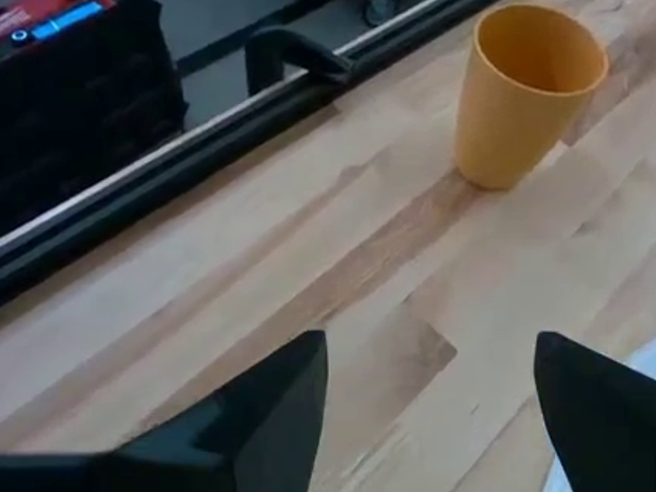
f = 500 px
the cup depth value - 33 cm
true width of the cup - 7 cm
